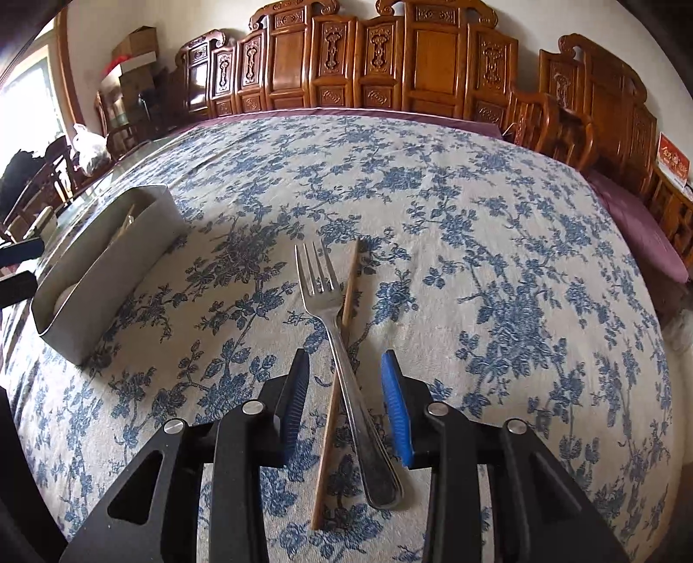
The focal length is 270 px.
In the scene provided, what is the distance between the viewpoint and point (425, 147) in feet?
1.164

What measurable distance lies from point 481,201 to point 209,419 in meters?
0.317

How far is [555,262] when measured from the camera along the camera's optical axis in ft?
0.640

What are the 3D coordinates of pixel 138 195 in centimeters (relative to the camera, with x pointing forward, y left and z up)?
(24.8, 26.3, 12.4)

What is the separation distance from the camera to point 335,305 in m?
0.177

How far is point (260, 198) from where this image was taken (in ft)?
0.911

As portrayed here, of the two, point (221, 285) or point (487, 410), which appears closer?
point (487, 410)

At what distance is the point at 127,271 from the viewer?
19.0 centimetres

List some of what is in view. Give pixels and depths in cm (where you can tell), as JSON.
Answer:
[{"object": "fork", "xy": [342, 347], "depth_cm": 15.6}, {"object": "floral tablecloth", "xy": [498, 260], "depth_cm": 19.9}, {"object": "brown chopstick", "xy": [336, 390], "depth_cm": 14.1}, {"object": "metal tray", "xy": [100, 264]}]

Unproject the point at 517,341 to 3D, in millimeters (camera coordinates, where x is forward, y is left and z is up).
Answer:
(152, -117, -33)

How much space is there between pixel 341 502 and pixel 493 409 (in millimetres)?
98

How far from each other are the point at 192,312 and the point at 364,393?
141 millimetres

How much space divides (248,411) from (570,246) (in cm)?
31.7

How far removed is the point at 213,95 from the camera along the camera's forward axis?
3.749ft

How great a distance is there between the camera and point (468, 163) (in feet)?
1.056

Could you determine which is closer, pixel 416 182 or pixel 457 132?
pixel 416 182

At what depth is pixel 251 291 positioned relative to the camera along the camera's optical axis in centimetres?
19.2

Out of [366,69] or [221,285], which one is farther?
[366,69]
